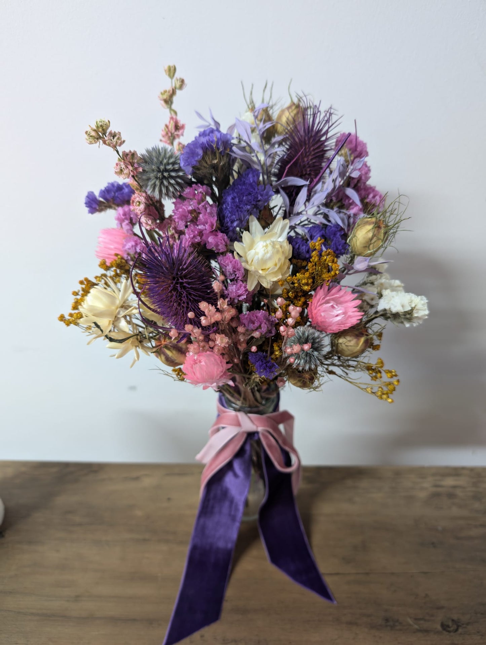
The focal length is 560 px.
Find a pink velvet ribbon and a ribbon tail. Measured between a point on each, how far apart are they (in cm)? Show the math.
Pink velvet ribbon: at (237, 436), depth ≈ 41.1 cm
Ribbon tail: at (288, 531), depth ≈ 42.6 cm
Offset across the image ≈ 8.5 cm
Depth offset = 42.6 - 41.1 = 1.5 cm
Straight-line distance = sqrt(offset across the image^2 + depth offset^2) = sqrt(8.5^2 + 1.5^2) = 8.6 cm
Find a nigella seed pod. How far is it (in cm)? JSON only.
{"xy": [368, 237], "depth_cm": 31.6}
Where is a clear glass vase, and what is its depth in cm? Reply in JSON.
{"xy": [257, 474], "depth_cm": 44.0}
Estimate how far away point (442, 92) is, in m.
0.407
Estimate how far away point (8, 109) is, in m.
0.412
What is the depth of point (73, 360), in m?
0.509
